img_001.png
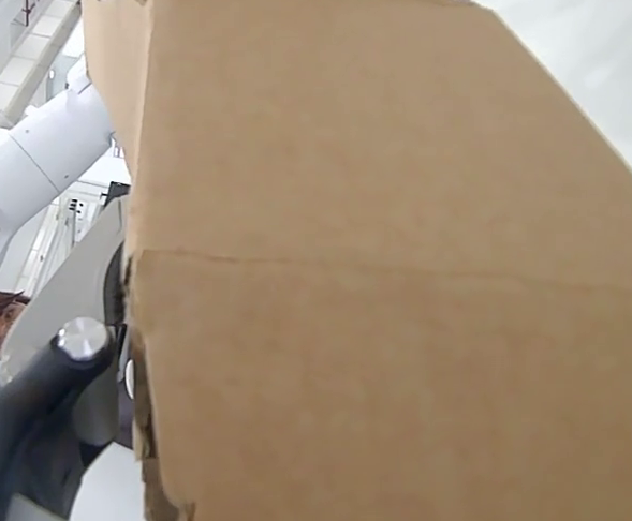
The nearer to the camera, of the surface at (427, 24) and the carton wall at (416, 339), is the carton wall at (416, 339).
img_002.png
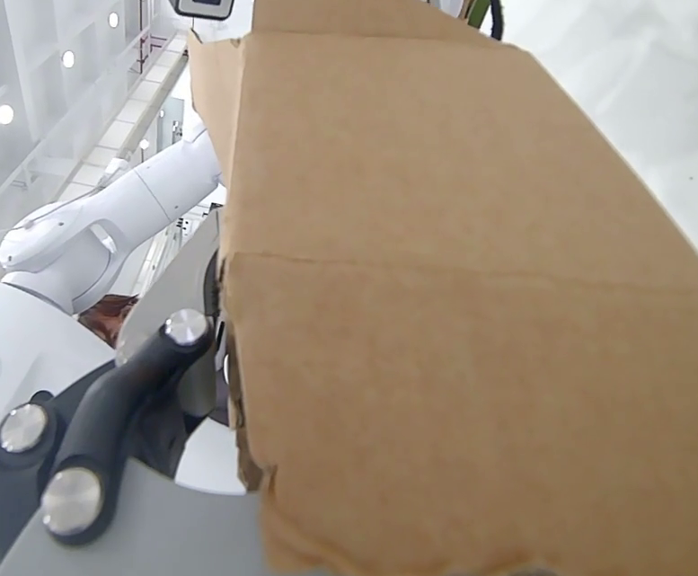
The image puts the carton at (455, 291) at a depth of 7 cm.
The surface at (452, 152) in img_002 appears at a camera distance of 9 cm.
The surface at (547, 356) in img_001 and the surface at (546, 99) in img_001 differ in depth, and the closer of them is the surface at (547, 356) in img_001.
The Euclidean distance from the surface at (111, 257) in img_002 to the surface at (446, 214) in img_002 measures 53 cm.
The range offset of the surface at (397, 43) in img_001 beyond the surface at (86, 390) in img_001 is 3 cm.
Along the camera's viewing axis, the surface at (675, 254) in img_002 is 8 cm out.
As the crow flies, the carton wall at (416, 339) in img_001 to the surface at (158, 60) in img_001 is 6 cm.
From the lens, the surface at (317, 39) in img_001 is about 10 cm away.
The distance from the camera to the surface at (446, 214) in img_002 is 7 cm.
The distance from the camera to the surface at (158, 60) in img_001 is 8 cm.
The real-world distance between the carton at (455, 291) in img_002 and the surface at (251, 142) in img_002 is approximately 4 cm.
